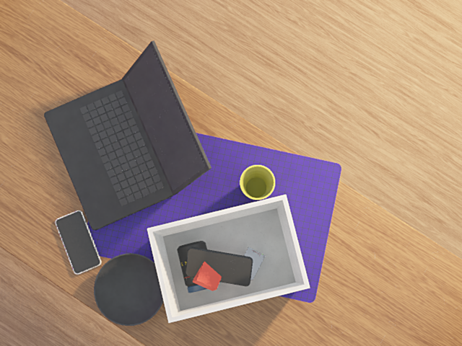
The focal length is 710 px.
The true length of the phone seen at <78, 242>, not its pixel size, is 0.5 ft.
Side to side, the width of the phone seen at <78, 242> is about 0.2 ft.
